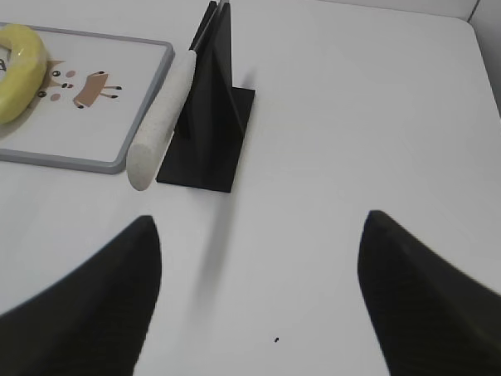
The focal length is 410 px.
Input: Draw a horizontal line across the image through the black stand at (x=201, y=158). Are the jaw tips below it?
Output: Yes.
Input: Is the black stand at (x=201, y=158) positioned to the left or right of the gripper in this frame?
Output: left
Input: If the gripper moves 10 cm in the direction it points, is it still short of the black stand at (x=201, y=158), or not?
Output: Yes.
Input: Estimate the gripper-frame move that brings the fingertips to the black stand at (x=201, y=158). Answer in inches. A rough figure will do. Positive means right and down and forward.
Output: -2, 4, 11
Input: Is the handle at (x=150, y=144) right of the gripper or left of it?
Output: left
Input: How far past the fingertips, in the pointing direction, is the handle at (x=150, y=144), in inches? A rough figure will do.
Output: 6
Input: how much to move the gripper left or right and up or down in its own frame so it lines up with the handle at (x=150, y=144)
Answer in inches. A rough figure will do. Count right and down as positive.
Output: -3, 1
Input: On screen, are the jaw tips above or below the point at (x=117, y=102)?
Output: Below.
